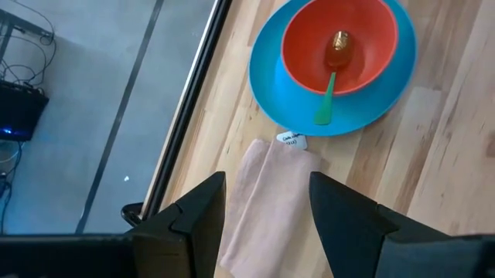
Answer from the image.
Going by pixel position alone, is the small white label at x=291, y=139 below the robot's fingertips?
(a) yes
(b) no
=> b
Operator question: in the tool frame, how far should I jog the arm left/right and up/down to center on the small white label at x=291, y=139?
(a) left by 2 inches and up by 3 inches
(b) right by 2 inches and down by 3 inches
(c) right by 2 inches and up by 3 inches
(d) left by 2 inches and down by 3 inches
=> b
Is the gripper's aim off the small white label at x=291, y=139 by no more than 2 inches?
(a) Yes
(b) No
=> b
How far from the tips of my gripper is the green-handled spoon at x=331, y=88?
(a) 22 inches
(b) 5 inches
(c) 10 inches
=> c
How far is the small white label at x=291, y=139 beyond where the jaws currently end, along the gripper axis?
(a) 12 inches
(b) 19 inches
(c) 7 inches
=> a
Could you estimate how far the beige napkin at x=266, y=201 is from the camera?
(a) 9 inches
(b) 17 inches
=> b
